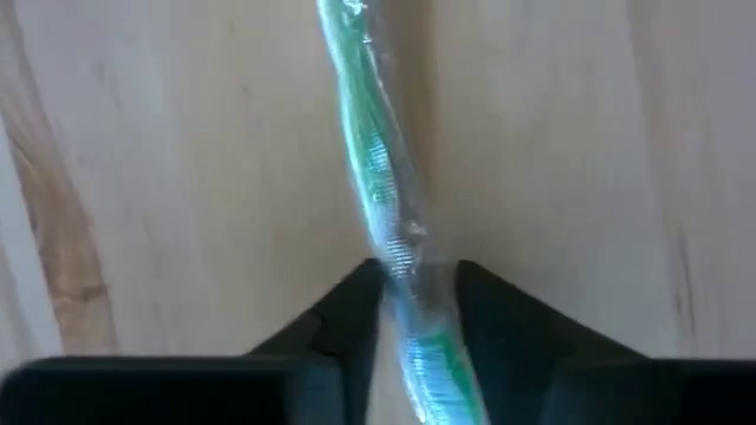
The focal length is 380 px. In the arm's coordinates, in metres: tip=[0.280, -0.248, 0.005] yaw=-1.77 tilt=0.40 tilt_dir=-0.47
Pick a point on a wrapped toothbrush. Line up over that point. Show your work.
Wrapped toothbrush: at (378, 201)
Spot straight below the gripper: (416, 282)
Error right in the image ≈ -0.012 m
Error up in the image ≈ 0.022 m
Image right, in the arm's axes = (cos(yaw), sin(yaw)) = (cos(-1.77), sin(-1.77)) = (-0.198, -0.980)
Image up, in the arm's axes = (-sin(yaw), cos(yaw)) = (0.980, -0.198)
Move = error right × image right + error up × image up = -0.012 × (-0.198, -0.980) + 0.022 × (0.980, -0.198) = (0.024, 0.007) m
Goal = tip + move = (0.280, -0.248) + (0.024, 0.007) = (0.304, -0.241) m
Length of the move = √(0.024² + 0.007²) = 0.025 m
Already lined up (within 0.02 m)? 0.025 ≥ 0.02, so no
